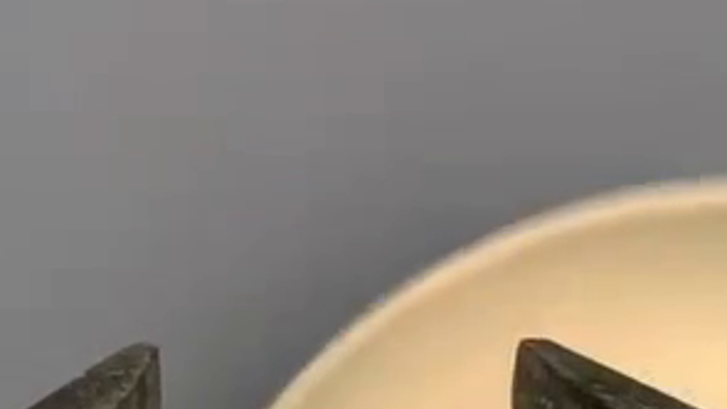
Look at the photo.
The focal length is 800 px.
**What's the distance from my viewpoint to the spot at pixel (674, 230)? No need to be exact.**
It's 142 millimeters away.

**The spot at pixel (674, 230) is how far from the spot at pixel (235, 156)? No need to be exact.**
Approximately 78 millimeters.

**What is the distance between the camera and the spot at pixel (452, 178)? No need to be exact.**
Looks like 154 millimeters.

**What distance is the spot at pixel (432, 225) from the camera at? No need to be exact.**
It's 153 millimeters away.

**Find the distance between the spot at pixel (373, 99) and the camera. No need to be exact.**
Around 154 millimeters.

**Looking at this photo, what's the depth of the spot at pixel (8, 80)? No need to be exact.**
Somewhere near 146 millimeters.

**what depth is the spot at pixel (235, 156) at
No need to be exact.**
150 millimeters.

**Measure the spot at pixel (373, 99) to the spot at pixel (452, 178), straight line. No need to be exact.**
Somewhere around 21 millimeters.

